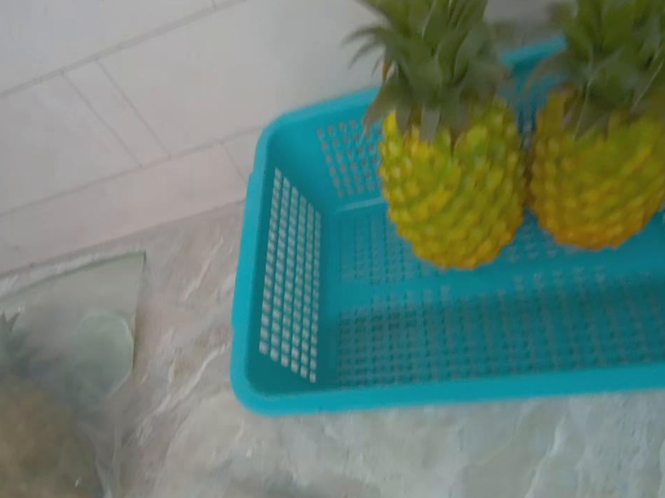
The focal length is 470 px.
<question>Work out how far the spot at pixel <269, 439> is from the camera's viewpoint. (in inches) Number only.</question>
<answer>16.1</answer>
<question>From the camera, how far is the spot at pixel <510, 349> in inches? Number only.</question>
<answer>15.1</answer>
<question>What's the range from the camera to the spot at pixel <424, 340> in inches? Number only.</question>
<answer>16.1</answer>
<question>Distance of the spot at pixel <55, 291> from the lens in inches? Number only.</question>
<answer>23.1</answer>
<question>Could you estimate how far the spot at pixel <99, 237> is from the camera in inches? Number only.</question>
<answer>23.1</answer>
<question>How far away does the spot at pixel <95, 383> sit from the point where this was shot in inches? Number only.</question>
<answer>19.5</answer>
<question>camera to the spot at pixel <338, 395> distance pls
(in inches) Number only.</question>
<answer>12.0</answer>
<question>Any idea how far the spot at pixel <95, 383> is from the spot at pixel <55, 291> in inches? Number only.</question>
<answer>6.2</answer>
